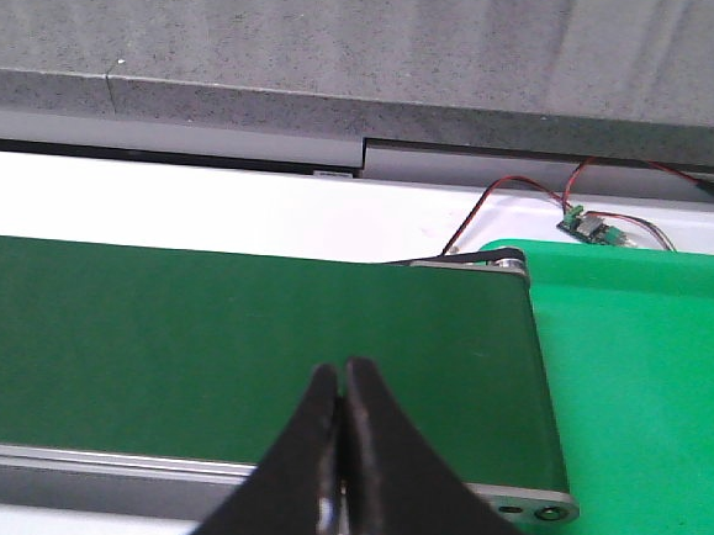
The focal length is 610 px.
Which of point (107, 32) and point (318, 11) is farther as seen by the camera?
point (318, 11)

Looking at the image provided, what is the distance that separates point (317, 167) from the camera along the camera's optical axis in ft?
1.950

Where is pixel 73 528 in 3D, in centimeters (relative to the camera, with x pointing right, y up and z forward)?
(-16.0, -14.7, 34.7)

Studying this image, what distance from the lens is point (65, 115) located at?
1.802 ft

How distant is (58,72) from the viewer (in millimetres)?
517

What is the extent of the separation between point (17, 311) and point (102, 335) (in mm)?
57

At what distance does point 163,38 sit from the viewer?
575 millimetres

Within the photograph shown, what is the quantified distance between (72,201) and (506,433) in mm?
424

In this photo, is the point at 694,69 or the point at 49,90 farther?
the point at 694,69

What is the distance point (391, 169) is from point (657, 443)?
0.319 meters

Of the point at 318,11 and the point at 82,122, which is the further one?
the point at 318,11

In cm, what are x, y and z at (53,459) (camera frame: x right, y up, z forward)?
(-15.1, -9.5, 30.5)

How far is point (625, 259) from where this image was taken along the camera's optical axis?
0.482 m

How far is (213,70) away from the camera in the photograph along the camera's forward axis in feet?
1.751

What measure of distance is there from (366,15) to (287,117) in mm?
192

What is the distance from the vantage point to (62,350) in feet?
1.126

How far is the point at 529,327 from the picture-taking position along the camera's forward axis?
0.376m

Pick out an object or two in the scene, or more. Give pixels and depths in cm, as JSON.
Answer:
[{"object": "bright green mat", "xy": [639, 382], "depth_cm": 43.2}]
